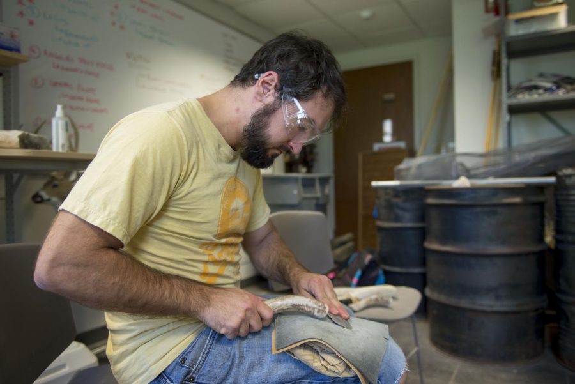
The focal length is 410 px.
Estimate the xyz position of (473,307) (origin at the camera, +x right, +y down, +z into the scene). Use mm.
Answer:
(1039, 642, 2271)

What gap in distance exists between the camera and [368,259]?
3010 millimetres

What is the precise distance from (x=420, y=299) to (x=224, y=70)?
2995 mm

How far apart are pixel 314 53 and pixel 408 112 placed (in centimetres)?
445

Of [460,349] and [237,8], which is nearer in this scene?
[460,349]

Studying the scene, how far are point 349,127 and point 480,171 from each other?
2.86 metres

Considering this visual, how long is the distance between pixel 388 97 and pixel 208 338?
4.88 m

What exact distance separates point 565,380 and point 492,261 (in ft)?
2.25

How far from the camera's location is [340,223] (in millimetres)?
5590

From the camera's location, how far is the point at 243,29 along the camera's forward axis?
4.33 meters

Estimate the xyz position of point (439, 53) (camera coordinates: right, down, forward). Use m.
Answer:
(1.87, -1.70, 4.98)

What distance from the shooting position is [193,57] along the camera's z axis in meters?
3.64

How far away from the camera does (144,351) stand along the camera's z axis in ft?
2.83

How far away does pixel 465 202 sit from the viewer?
226 cm

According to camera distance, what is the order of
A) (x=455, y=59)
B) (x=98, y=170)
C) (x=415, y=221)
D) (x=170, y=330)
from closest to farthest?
(x=98, y=170), (x=170, y=330), (x=415, y=221), (x=455, y=59)

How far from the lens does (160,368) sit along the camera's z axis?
85 centimetres

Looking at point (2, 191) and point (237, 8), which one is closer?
point (2, 191)

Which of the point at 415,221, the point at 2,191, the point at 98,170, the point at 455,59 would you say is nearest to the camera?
the point at 98,170

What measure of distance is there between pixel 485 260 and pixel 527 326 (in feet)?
1.48

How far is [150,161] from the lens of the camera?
79 centimetres

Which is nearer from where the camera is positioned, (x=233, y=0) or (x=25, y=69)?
(x=25, y=69)

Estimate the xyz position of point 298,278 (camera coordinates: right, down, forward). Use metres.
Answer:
(0.03, 0.26, 1.24)

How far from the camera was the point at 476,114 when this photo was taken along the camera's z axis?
372 cm
